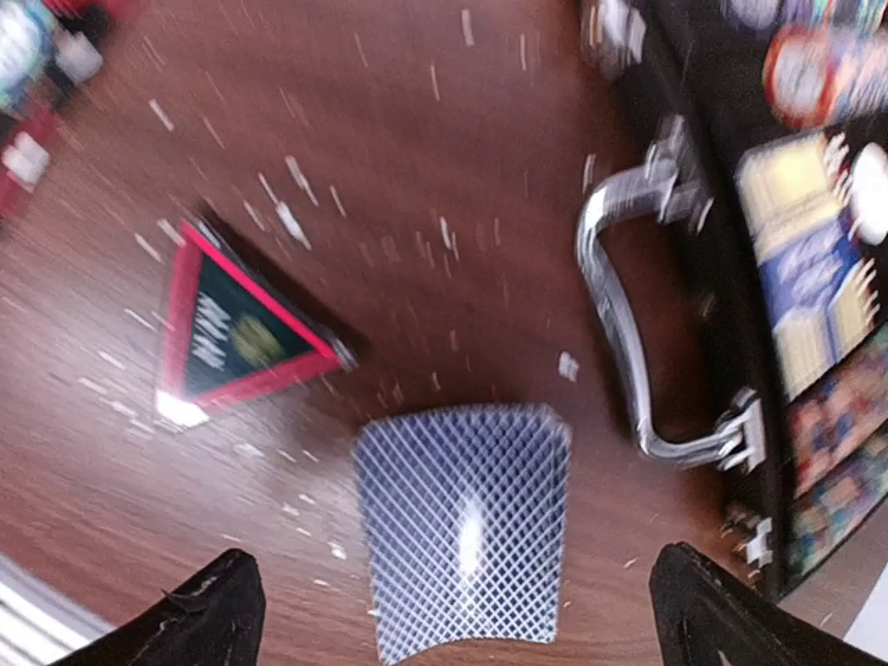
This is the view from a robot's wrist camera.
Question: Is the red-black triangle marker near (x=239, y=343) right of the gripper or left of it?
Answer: left

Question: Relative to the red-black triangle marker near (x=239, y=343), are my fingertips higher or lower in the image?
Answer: lower

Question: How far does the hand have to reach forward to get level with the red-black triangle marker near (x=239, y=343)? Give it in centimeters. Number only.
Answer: 5.4

